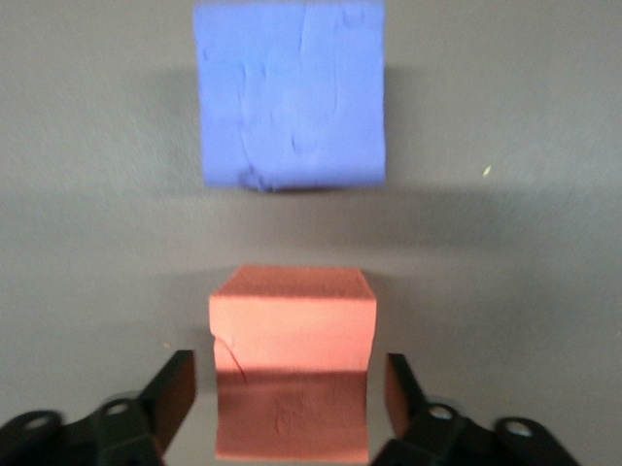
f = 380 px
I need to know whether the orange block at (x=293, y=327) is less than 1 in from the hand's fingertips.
no
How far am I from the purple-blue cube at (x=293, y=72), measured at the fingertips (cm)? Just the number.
12.3
